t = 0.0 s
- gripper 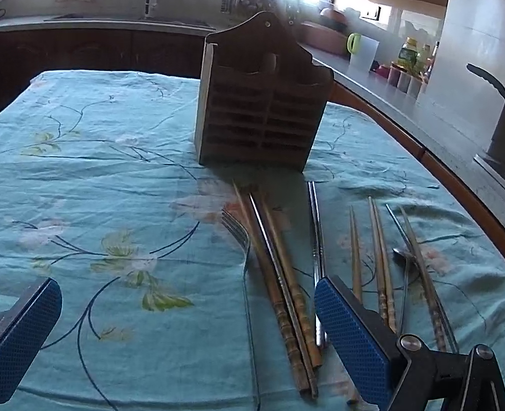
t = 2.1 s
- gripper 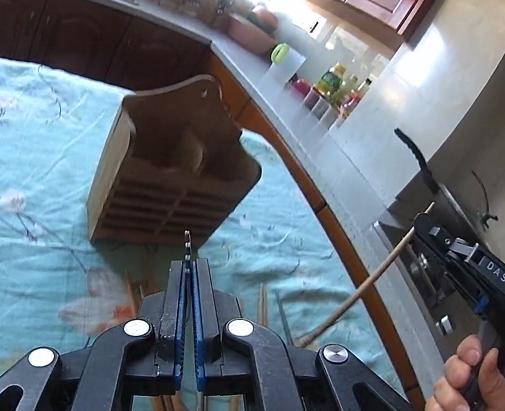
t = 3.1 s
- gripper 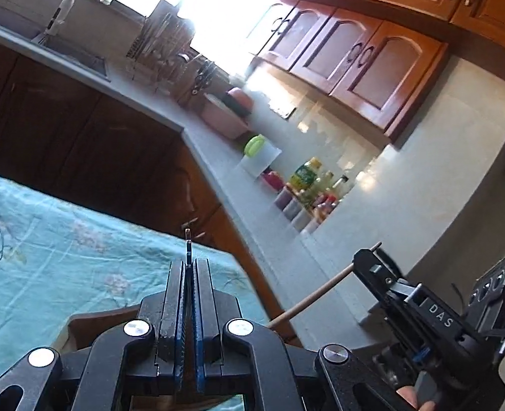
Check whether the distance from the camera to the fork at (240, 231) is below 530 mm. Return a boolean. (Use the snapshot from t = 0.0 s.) True
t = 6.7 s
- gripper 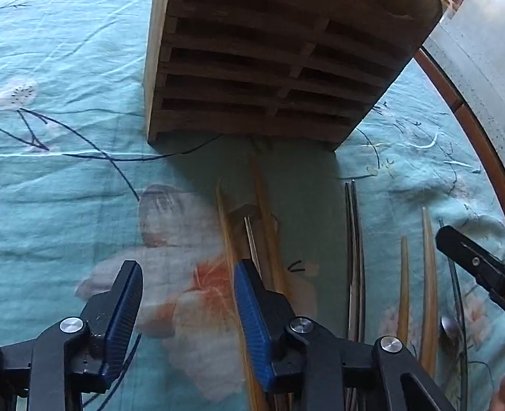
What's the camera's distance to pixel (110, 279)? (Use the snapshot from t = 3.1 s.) Approx. 401 mm.
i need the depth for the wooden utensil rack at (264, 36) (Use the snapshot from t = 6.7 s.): Approx. 123 mm.
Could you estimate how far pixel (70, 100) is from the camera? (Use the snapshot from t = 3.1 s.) Approx. 909 mm.
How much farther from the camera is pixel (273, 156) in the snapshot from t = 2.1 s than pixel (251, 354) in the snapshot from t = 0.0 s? 552 mm.
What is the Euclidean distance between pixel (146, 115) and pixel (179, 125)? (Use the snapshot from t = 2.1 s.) Approx. 35 mm.
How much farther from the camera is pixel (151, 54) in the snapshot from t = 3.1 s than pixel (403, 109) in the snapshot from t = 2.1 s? 396 mm.
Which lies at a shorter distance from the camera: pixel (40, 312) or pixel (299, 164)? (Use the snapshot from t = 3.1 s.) Pixel (40, 312).
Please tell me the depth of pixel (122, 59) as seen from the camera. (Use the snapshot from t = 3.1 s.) Approx. 1321 mm.
